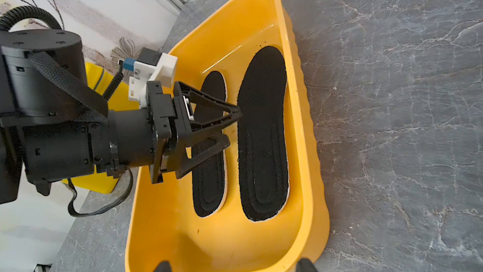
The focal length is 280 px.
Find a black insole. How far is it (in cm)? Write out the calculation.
Position in the image: (262, 89)
Opposite edges: (260, 50), (264, 219)
Apparent span = √((264 − 260)² + (219 − 50)²) = 169 px
True span ≈ 22.4 cm
Distance = focal length × true span / apparent span = 280 × 22.4 / 169 = 37.1 cm
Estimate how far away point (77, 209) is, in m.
0.67
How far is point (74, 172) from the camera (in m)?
0.25
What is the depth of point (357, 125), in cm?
28.0
